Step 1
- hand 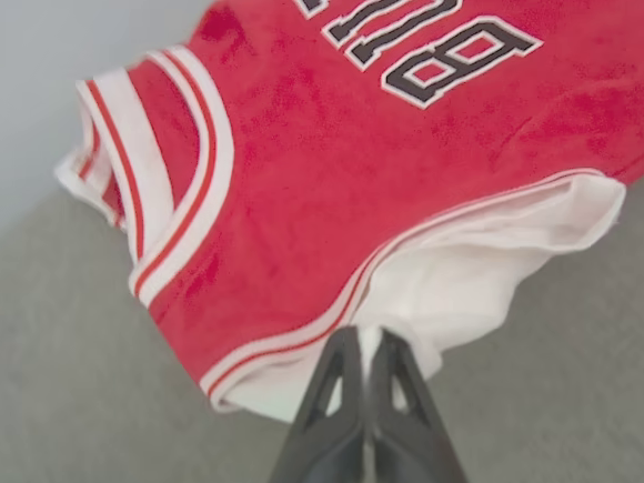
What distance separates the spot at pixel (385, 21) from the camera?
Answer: 10.6 in
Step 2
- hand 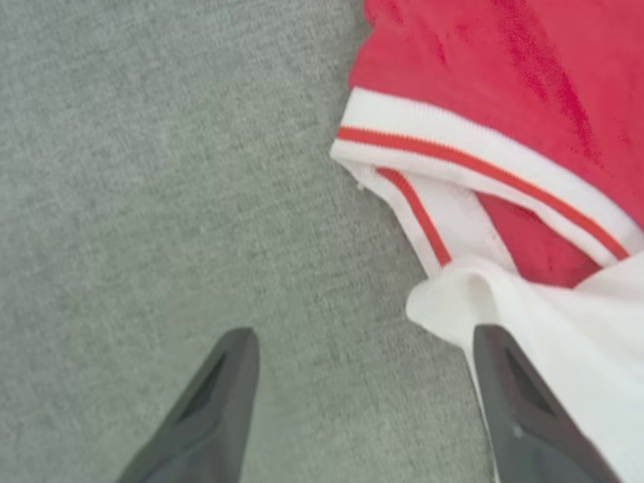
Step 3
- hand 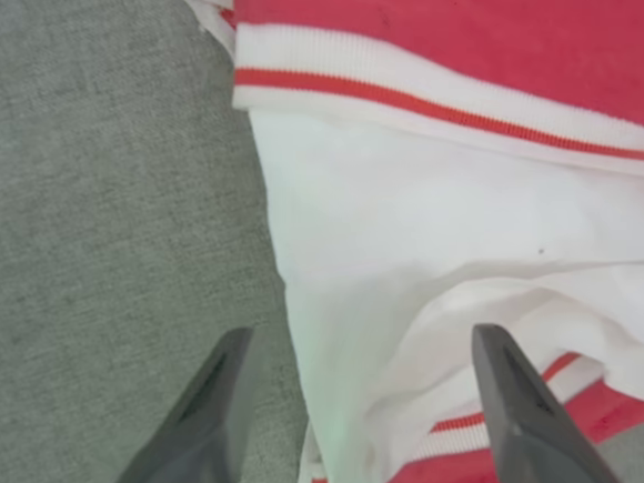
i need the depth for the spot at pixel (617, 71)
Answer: 6.1 in
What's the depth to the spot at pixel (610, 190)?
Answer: 6.0 in
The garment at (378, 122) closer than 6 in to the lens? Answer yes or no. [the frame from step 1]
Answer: No
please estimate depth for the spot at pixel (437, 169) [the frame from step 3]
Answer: 5.9 in
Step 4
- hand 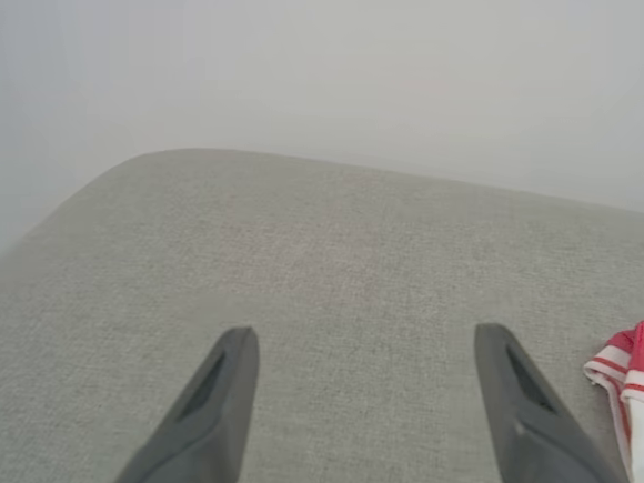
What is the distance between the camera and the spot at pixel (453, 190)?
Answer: 17.8 in
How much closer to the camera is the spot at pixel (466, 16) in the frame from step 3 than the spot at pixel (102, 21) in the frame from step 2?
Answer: 1.0 in
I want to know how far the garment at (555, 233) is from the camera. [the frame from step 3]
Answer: 6.0 in
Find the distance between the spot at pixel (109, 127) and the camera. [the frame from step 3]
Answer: 6.3 in
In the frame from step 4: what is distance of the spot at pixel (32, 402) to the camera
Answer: 11.0 in
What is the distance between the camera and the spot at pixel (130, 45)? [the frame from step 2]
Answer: 6.8 in
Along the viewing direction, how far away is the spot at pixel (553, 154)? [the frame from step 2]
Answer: 5.9 in
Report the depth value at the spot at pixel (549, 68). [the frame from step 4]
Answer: 21.4 in
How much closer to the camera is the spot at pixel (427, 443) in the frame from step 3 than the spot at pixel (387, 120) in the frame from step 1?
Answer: 3.3 in
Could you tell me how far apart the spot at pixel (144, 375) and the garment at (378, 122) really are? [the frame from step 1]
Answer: 6.3 in
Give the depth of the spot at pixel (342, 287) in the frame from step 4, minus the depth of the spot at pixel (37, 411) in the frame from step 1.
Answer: 2.7 in
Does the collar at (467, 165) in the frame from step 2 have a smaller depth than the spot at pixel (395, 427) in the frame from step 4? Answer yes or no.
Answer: Yes
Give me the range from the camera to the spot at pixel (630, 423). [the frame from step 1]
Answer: 7.3 in
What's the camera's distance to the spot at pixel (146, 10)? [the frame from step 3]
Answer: 6.3 in
